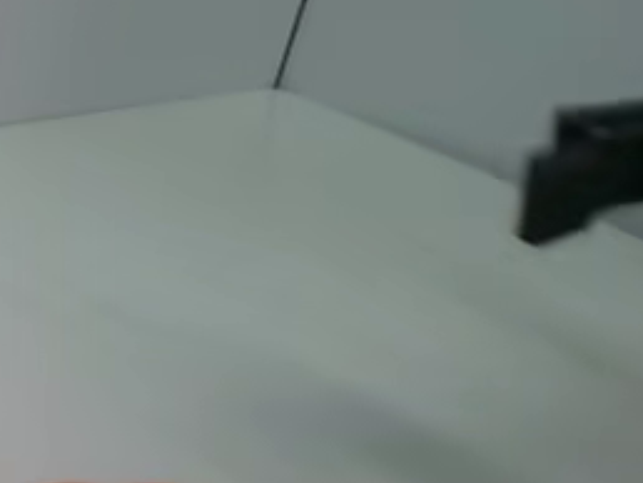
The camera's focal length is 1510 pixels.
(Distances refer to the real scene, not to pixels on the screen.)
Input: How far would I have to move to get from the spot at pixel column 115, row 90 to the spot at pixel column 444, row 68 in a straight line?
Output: 0.223 meters
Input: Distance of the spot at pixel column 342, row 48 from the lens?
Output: 0.915 meters
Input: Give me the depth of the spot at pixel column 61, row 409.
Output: 0.454 meters
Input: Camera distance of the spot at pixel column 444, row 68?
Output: 0.895 meters
